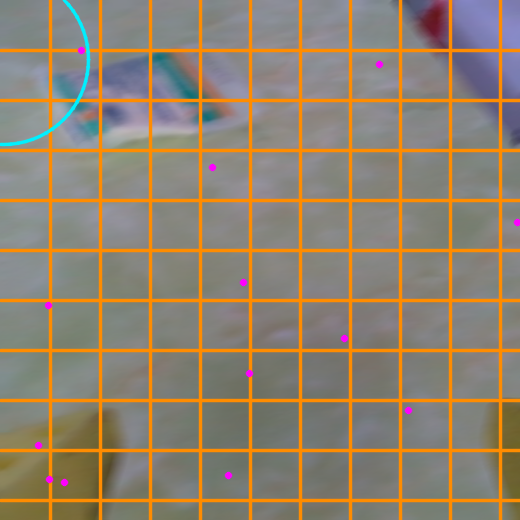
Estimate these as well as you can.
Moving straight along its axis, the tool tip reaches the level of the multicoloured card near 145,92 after 0.230 m.
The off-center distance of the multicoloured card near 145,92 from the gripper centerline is 0.101 m to the left.
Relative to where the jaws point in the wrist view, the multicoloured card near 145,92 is 0.057 m up.
